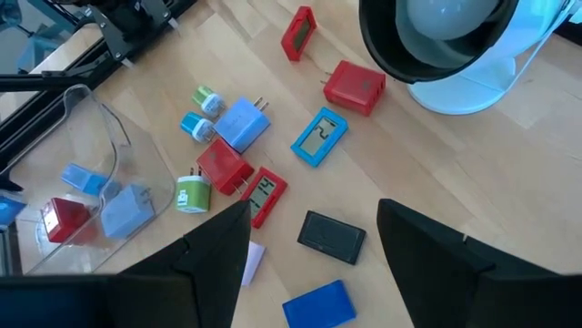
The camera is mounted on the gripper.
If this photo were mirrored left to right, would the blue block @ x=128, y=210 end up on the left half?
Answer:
No
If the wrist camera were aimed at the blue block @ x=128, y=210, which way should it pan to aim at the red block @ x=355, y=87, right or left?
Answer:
Right
